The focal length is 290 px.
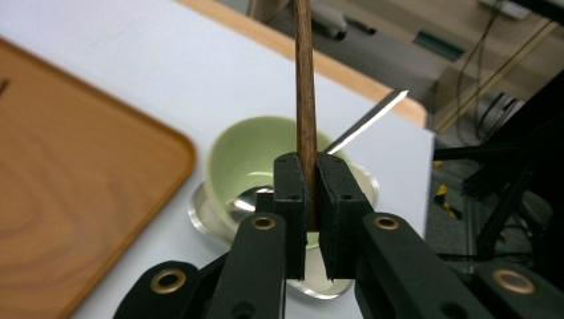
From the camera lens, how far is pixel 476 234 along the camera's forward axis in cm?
114.9

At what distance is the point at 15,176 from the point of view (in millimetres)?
226

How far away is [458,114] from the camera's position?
140.8 cm

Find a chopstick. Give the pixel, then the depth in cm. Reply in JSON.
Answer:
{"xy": [305, 80], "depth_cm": 10.9}

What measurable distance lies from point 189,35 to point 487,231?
4.052 ft

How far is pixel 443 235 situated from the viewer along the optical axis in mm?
1112

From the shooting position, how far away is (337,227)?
0.08 metres

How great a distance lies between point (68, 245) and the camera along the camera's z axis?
0.21 m

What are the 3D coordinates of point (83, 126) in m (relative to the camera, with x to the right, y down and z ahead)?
(-0.186, -0.030, 0.270)

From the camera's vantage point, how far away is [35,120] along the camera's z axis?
0.26m

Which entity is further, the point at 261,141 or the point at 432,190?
the point at 432,190

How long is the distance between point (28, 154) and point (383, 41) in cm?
213.9

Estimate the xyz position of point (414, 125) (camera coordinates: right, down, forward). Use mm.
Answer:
(194, -49, 420)

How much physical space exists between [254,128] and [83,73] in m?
0.21

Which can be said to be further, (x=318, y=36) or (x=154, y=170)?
(x=318, y=36)

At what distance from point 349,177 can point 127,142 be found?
24.9 centimetres

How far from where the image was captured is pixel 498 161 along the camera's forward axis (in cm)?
115.1

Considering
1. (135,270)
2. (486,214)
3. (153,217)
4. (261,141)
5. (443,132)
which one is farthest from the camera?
(443,132)

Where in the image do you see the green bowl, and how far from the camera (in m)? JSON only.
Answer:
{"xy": [250, 162], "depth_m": 0.264}
